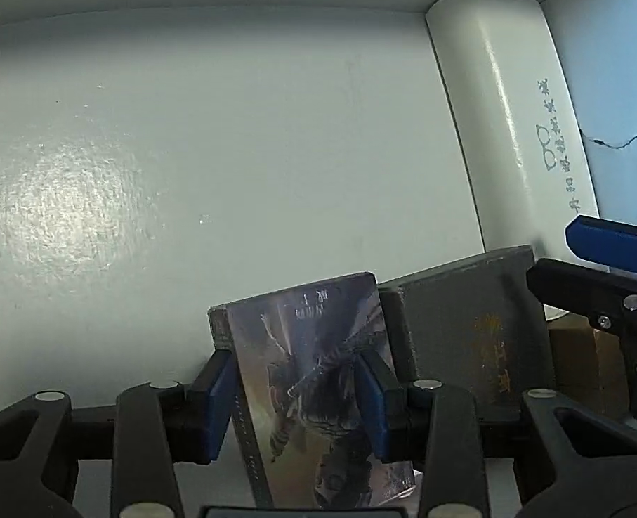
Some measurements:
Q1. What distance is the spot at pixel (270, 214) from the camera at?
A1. around 19.9 centimetres

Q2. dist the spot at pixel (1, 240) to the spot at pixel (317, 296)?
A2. around 11.1 centimetres

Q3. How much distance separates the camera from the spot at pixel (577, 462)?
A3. around 6.8 centimetres

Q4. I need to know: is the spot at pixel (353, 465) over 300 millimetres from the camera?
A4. no

